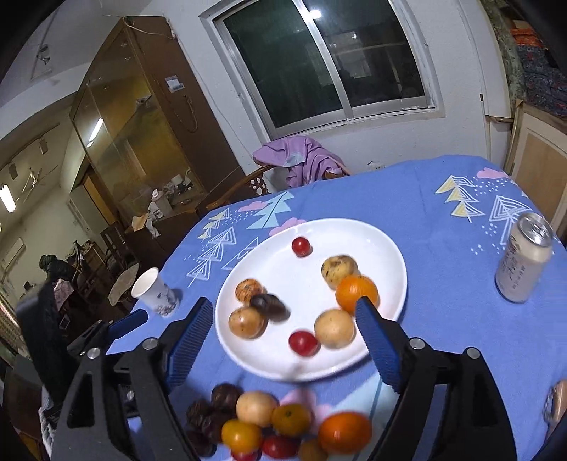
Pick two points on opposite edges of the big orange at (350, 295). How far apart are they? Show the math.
Actual size ≈ 4.4 cm
Opposite edges: (336, 300), (376, 286)
Size in the image = √((376 − 336)² + (300 − 286)²) = 42 px
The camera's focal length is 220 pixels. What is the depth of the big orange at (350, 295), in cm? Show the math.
Distance = focal length × actual size / size in the image = 220 × 4.4 / 42 = 23.0 cm
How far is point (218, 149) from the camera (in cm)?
127.5
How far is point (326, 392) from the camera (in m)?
0.182
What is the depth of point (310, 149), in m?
0.977
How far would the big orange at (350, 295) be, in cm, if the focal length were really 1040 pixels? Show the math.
Distance = focal length × actual size / size in the image = 1040 × 4.4 / 42 = 109.0 cm
